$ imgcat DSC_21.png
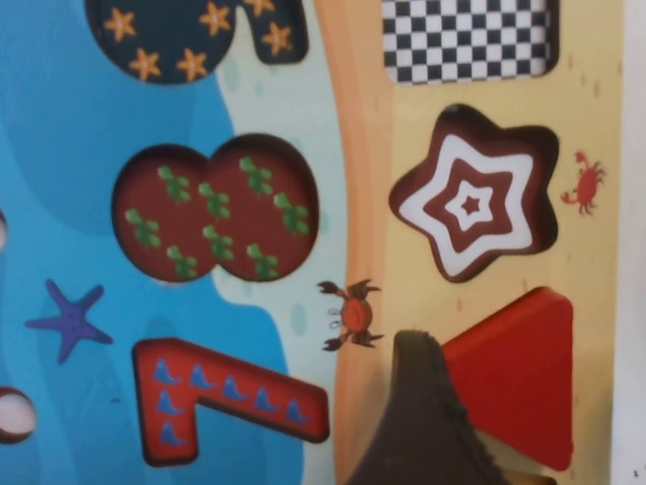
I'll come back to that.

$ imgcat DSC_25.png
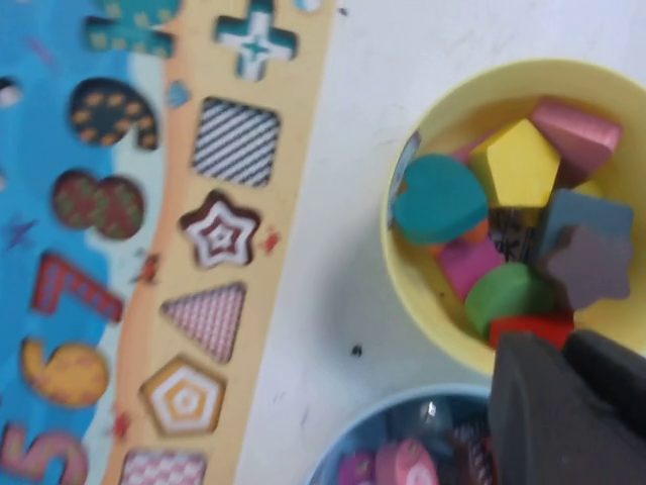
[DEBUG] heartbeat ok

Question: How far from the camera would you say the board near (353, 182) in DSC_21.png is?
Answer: 119 millimetres

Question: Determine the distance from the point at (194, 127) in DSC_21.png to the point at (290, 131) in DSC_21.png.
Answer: 18 millimetres

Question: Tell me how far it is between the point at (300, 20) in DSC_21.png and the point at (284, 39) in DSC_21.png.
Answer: 5 millimetres

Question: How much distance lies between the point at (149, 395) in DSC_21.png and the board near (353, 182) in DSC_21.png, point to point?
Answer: 59 millimetres

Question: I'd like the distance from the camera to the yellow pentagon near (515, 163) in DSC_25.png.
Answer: 234 millimetres

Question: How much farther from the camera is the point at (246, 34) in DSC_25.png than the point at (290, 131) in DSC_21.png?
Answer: 140 millimetres

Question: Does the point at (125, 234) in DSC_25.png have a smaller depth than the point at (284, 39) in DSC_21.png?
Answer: Nope

